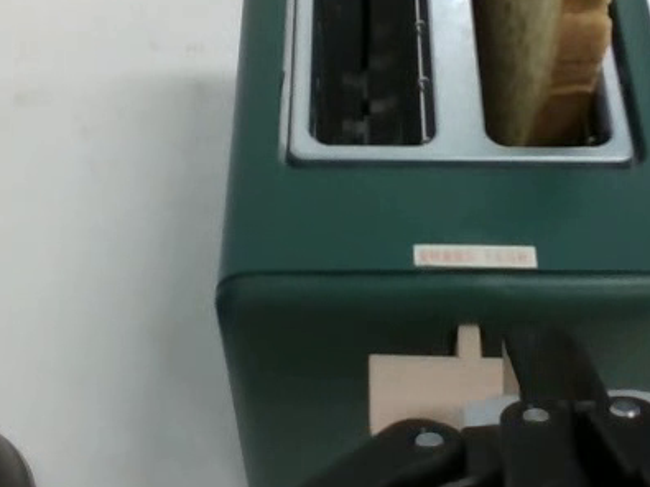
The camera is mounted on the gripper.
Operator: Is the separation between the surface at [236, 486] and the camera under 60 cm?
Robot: Yes
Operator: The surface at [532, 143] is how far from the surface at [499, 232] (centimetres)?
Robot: 6.4 cm
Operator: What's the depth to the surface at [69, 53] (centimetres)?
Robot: 51.8 cm
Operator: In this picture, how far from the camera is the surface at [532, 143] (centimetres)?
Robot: 29.9 cm
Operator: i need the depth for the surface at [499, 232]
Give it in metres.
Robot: 0.245 m
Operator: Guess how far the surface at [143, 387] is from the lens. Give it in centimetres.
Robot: 40.0 cm
